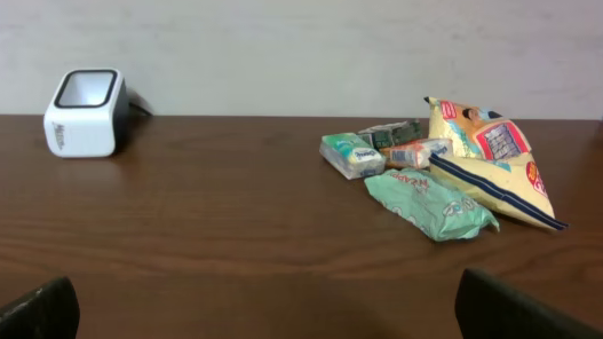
- the green packet @ 428,202 side relative to gripper (left/right): right
- required lateral move for the yellow snack bag @ 501,182: right
- remaining stroke from the jaw tips to the yellow snack bag @ 501,182 (inches): 9.7
- fingertip approach offset of the green packet @ 428,202 (inches): 9.5
